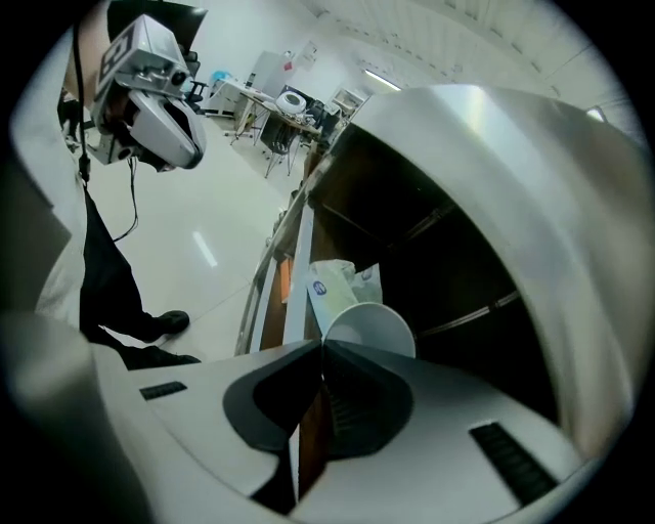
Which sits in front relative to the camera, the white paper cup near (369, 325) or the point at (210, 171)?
the white paper cup near (369, 325)

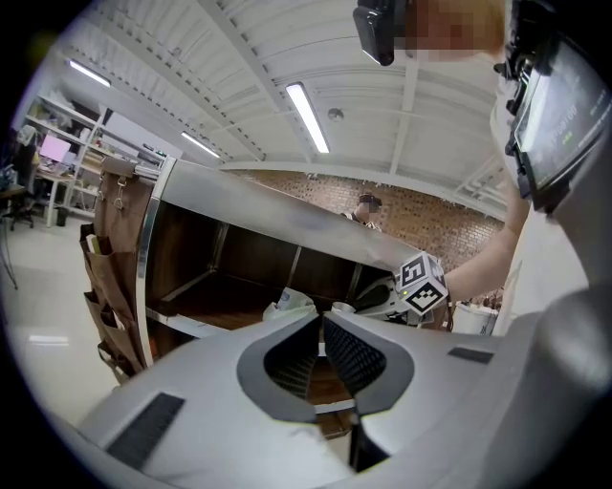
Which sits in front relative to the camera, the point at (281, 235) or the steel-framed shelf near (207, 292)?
the point at (281, 235)

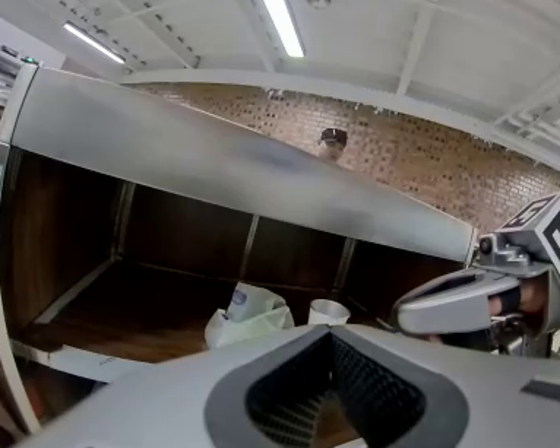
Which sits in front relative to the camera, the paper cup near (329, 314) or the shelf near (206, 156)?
the shelf

